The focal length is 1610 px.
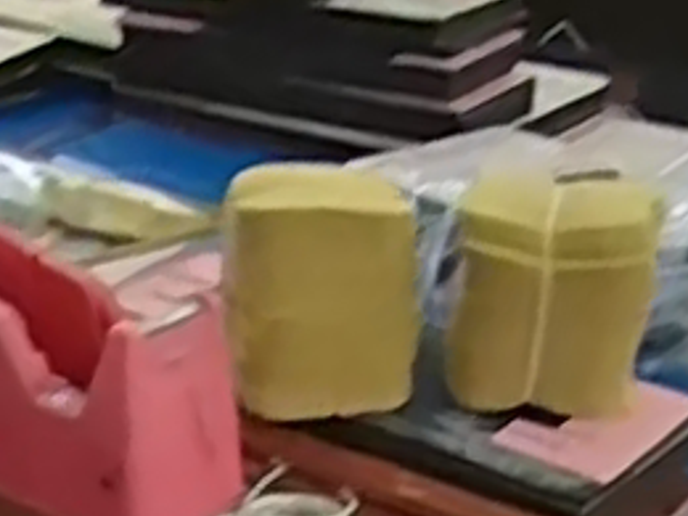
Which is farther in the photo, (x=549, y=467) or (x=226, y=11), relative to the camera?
(x=226, y=11)

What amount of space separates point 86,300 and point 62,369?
3.6cm

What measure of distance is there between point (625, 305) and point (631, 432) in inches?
2.26

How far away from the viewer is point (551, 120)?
1.25 meters

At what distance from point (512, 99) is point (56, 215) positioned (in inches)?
15.36

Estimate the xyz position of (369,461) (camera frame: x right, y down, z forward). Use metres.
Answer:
(0.011, 0.088, 0.700)

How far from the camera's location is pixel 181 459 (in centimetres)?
64.7

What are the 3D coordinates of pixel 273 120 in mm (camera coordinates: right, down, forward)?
(-50, -98, 1151)

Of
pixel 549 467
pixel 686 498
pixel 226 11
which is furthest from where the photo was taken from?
pixel 226 11

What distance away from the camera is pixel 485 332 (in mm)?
708

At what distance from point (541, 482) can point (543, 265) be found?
0.298 feet

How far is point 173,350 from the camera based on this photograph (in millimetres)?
630

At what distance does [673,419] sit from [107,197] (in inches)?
13.17

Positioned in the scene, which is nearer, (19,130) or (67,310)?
(67,310)

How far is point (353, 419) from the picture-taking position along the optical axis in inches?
27.93

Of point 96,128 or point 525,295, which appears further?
point 96,128

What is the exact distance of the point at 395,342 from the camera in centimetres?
71.6

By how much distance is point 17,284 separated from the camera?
69.5 centimetres

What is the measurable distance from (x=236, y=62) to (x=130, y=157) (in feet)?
0.44

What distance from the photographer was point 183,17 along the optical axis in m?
1.14

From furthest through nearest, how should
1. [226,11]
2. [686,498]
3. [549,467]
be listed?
[226,11] → [686,498] → [549,467]

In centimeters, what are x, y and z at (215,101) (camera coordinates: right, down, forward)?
(-9.3, -11.3, 116.6)

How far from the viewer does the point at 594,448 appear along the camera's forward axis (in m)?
0.70
